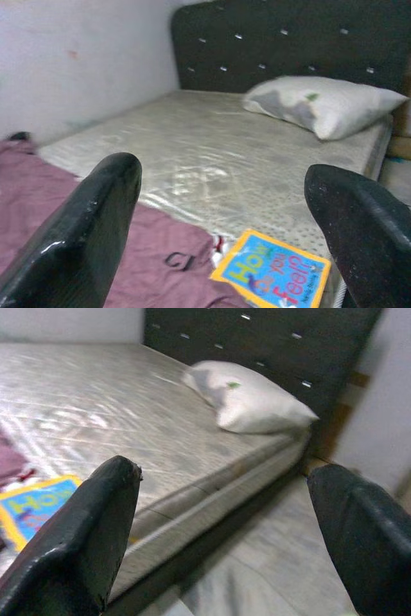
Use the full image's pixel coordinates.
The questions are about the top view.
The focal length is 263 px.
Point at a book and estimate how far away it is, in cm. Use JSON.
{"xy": [277, 272], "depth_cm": 48.3}
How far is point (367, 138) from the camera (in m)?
0.93
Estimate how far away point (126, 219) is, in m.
0.09
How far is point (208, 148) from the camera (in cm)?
101.4
